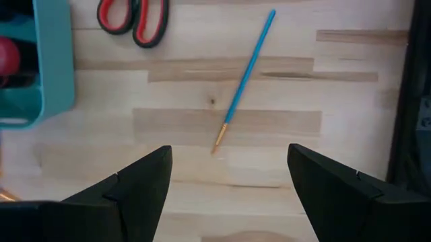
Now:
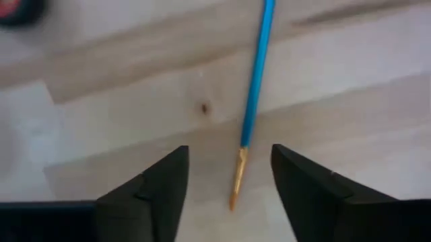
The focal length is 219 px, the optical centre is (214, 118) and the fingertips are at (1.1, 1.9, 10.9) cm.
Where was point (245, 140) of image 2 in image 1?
[226, 120]
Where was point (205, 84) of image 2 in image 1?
[215, 90]
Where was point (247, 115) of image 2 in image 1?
[231, 108]
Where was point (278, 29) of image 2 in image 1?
[254, 74]
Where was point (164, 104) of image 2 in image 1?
[195, 94]
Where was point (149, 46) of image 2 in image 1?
[195, 67]
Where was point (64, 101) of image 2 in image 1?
[152, 81]
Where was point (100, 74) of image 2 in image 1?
[171, 74]
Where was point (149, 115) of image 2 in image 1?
[186, 97]
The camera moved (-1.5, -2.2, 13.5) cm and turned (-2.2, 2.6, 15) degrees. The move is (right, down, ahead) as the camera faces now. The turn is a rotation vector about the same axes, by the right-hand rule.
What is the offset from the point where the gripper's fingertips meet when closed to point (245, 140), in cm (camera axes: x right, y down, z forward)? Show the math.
Same point in image 1: (226, 120)
Lens distortion: small
With the camera's turn undone = (226, 120) rotated by (2.2, -2.6, -15) degrees = (215, 110)
Disparity in x = 215 - 245 = -30 px
Pixels from centre = 215 - 214 = 1 px
Depth = (focal length × move right - pixels from centre × move ahead) / disparity = (219 × (-1.5) - 1 × 13.5) / (-30) = (-328.5 - 13.5) / (-30) = -342 / (-30) = 11.4 cm
Right of the camera = (x - centre x) × depth / focal length = (245 - 214) × 11.4 / 219 = 1.6 cm
Down from the camera = (y - centre y) × depth / focal length = (140 - 118) × 11.4 / 219 = 1.1 cm
From the fingertips = (right, down, depth) - fingertips = (1.6, 1.1, 11.4) - (1.1, 1.9, 10.9) = (0.5, -0.8, 0.5) cm
Between the fingers? maybe
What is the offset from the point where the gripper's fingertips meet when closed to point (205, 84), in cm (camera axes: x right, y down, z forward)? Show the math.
Same point in image 1: (215, 90)
Lens distortion: small
With the camera's turn undone = (215, 90) rotated by (2.2, -2.6, -15) degrees = (197, 83)
Disparity in x = 197 - 205 = -8 px, too small to triangulate
Depth by eye ≈ 11.4 cm
Right of the camera = (x - centre x) × depth / focal length = (205 - 214) × 11.4 / 219 = -0.5 cm
Down from the camera = (y - centre y) × depth / focal length = (84 - 118) × 11.4 / 219 = -1.8 cm
From the fingertips = (right, down, depth) - fingertips = (-0.5, -1.8, 11.4) - (1.1, 1.9, 10.9) = (-1.6, -3.7, 0.5) cm
Between the fingers? no
